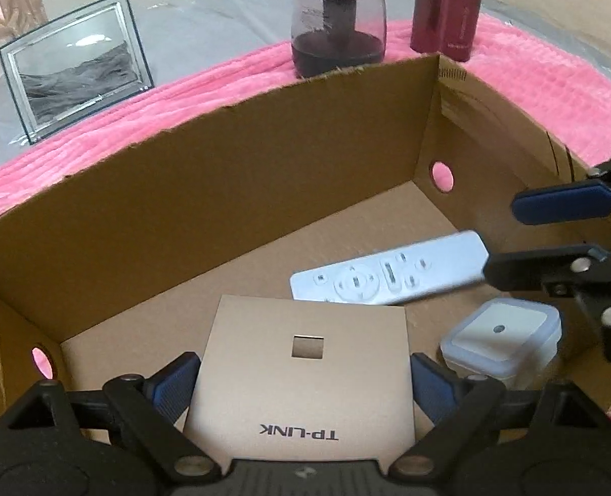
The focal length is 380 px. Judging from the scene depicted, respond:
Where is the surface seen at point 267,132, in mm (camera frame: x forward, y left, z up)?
(211, 22, 67)

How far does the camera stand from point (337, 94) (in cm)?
21.4

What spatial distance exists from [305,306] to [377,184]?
0.177 metres

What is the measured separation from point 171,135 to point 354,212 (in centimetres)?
17.1

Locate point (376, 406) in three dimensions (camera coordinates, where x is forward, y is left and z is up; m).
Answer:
(0.124, -0.025, -0.056)

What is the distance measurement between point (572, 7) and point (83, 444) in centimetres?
128.3

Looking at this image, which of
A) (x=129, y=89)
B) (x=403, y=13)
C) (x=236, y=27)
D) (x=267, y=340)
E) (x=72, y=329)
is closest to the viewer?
(x=267, y=340)

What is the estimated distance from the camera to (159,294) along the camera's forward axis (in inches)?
10.44

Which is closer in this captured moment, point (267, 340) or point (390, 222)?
point (267, 340)

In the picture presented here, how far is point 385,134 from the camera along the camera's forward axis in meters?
0.262

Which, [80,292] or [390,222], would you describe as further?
[390,222]

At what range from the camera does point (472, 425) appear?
69mm

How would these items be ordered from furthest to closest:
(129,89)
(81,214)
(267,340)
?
(129,89) > (81,214) > (267,340)

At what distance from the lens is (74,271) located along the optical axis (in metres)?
0.203

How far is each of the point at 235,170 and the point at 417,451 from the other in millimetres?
190

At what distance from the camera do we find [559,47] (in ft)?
2.207

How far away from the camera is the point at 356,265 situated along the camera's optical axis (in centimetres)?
26.4

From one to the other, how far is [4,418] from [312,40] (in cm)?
47.3

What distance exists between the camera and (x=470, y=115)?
0.731 ft

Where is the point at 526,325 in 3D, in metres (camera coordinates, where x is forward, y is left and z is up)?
(0.194, -0.132, -0.045)

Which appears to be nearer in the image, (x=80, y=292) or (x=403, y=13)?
(x=80, y=292)

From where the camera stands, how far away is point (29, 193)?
1.133 feet

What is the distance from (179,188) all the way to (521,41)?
2.668ft
